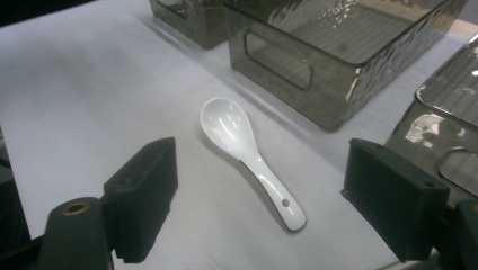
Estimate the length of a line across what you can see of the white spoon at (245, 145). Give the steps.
Real span ~ 12.6 cm
Endpoints: (207, 102), (303, 211)
Span in the image = sqrt((303 - 207)**2 + (211 - 102)**2) = 145 px
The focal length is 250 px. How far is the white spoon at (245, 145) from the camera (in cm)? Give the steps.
Depth = focal length * real span / span in the image = 250 * 12.6 / 145 = 21.7 cm
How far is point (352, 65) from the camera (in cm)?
17.1
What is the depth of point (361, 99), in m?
0.22
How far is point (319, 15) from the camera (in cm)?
36.2
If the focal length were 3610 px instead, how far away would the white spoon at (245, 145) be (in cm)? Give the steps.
Depth = focal length * real span / span in the image = 3610 * 12.6 / 145 = 313.7 cm
